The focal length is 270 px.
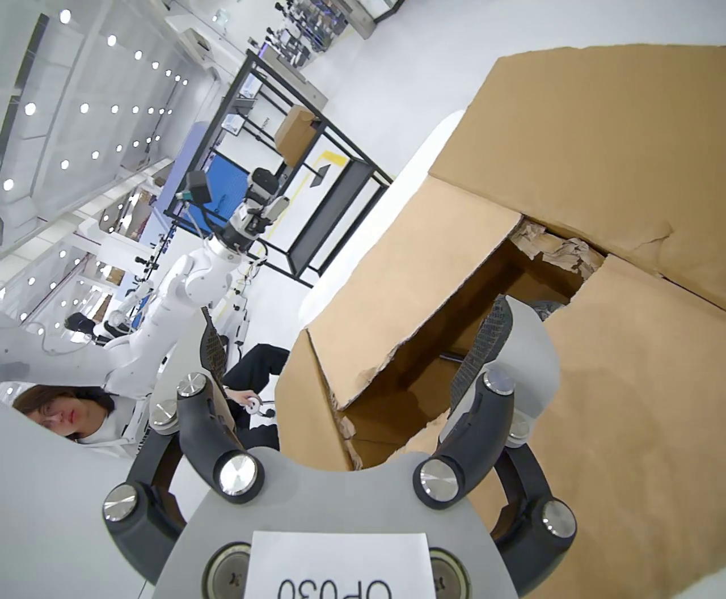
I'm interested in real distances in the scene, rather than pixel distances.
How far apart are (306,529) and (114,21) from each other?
250.22 inches

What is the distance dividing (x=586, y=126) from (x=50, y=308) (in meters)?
6.39

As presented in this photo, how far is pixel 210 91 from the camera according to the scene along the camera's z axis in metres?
4.97

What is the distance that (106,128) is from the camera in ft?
14.49

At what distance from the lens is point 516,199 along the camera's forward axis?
19.0 centimetres

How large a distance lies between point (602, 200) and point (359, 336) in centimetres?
21.7

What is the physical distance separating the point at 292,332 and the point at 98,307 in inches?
172.75

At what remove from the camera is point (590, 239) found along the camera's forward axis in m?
0.14

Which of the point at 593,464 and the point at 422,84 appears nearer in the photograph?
the point at 593,464

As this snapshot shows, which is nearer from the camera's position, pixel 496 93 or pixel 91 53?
pixel 496 93

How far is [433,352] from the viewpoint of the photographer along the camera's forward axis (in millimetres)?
379

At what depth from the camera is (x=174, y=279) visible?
0.50 metres

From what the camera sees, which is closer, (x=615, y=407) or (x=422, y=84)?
(x=615, y=407)

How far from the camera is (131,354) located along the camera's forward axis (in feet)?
1.77

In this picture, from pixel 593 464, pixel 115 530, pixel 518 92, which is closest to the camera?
pixel 115 530

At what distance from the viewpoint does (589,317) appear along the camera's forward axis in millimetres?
136

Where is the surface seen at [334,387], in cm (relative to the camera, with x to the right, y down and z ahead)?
(-1.5, 10.1, 27.9)

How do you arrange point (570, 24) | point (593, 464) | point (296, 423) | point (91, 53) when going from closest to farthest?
point (593, 464) < point (296, 423) < point (570, 24) < point (91, 53)

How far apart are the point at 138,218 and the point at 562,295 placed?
641.0cm

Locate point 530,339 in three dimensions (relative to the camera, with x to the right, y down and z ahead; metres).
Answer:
(0.058, 0.016, 0.083)

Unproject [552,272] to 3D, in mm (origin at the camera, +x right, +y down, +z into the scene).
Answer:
(204, -18, 257)

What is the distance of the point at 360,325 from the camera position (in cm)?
28.4

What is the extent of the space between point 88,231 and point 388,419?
6.08m
